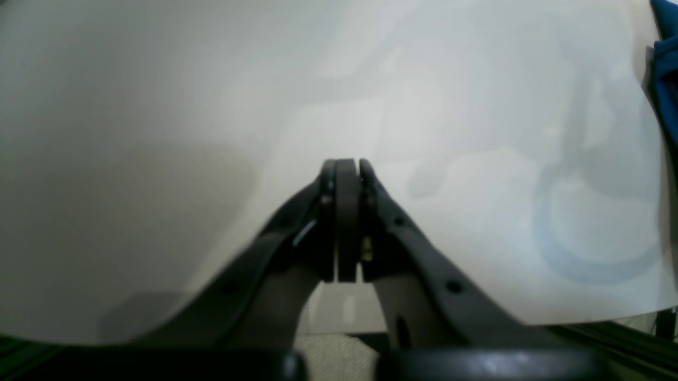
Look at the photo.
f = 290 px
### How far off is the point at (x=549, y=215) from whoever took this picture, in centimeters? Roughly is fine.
~17 centimeters

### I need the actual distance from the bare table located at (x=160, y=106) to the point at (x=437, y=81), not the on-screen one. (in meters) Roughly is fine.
~0.15 meters

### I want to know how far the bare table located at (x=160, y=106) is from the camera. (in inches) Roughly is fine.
~6 inches

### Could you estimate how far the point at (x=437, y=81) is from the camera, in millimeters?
~165 millimeters

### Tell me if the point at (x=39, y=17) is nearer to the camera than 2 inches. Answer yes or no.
no

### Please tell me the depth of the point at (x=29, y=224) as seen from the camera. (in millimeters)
~148 millimeters

